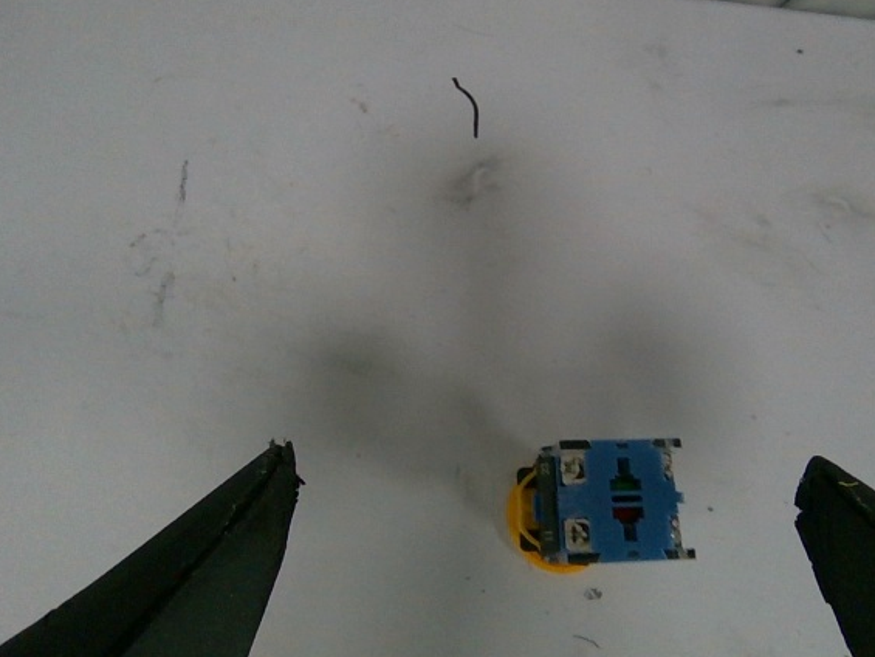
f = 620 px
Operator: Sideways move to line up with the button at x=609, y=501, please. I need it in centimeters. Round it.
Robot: 2 cm to the right.
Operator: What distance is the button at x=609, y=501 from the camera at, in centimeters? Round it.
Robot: About 15 cm.
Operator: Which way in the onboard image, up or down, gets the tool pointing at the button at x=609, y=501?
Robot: Down.
